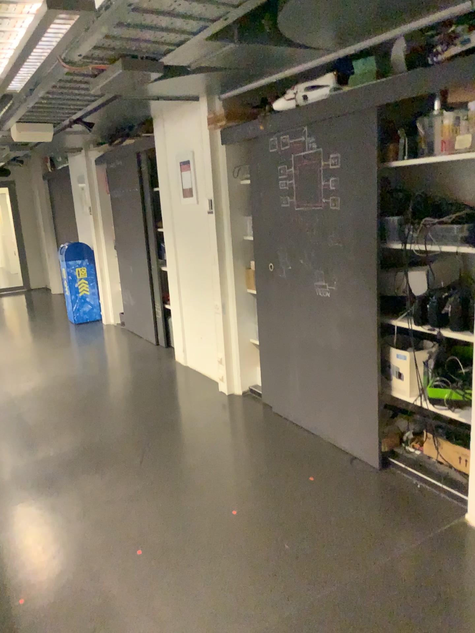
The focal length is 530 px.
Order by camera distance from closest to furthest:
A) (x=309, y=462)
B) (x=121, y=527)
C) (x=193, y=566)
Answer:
1. (x=193, y=566)
2. (x=121, y=527)
3. (x=309, y=462)

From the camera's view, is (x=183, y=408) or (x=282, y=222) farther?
(x=183, y=408)

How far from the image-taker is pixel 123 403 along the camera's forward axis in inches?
163

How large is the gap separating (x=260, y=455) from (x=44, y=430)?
160 centimetres

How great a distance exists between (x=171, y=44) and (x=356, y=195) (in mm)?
1167

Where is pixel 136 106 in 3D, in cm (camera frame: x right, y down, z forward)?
(-76, -153, 395)

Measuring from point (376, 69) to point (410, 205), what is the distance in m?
0.74

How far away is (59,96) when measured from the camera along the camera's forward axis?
2.86m

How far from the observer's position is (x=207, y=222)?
3.96m

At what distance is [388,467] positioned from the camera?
289cm

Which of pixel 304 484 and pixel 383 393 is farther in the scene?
pixel 383 393

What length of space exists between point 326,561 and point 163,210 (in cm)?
349

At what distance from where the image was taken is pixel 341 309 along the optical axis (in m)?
2.93

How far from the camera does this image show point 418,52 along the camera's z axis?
233 cm

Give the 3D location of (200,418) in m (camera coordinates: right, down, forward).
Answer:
(-0.26, 0.77, 3.75)

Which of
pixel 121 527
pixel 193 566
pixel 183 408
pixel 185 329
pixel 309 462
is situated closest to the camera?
pixel 193 566

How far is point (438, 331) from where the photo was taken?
257cm

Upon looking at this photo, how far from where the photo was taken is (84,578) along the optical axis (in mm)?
2186

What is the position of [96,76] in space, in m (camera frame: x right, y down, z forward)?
(-0.63, -1.05, 2.36)

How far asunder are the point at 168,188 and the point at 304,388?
2.29 m

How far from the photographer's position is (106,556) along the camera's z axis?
2314mm

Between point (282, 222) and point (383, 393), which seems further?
point (282, 222)

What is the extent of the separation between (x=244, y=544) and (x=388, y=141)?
2078 mm
